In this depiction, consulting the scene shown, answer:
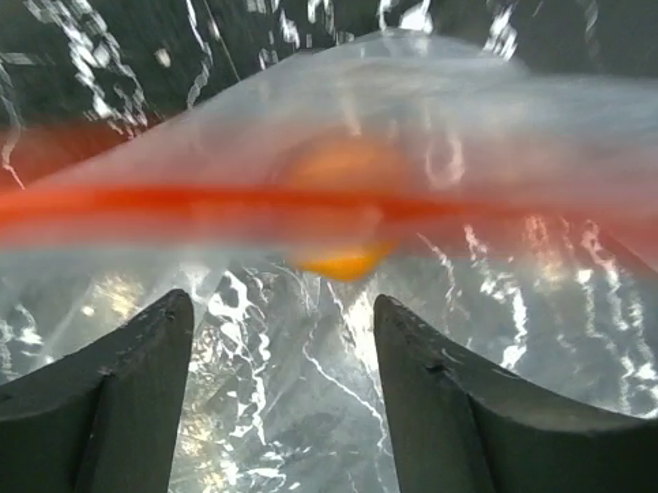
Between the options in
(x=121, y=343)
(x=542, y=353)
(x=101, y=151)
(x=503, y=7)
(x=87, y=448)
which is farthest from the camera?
(x=542, y=353)

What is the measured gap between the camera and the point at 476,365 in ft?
0.312

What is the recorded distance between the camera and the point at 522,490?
0.061 m

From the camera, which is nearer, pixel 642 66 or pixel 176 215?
pixel 176 215

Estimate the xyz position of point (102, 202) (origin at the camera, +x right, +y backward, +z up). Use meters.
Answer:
(-0.108, -0.246, 0.021)

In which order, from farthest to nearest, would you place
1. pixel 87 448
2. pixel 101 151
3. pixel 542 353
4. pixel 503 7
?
pixel 542 353
pixel 503 7
pixel 101 151
pixel 87 448

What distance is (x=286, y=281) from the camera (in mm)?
266

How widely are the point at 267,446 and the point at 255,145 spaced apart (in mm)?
155

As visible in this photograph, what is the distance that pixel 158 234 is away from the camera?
25.2 centimetres

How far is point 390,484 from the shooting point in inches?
11.50

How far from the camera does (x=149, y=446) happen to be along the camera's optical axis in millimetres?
104

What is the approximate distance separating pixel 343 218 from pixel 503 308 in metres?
0.098

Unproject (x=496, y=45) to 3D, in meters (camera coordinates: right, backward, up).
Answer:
(0.082, -0.265, 0.099)

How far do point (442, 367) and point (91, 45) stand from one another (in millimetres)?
221

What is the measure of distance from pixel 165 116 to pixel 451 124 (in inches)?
5.48

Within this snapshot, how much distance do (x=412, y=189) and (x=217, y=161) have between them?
0.097 metres

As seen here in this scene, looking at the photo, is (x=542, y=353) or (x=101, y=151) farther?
(x=542, y=353)

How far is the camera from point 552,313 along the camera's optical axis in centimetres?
29.2

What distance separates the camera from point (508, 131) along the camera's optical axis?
27.3cm

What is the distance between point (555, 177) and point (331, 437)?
0.179 metres

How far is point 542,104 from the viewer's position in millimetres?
273

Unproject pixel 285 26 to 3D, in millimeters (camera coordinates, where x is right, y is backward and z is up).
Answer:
(-21, -247, 104)

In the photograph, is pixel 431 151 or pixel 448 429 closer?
pixel 448 429
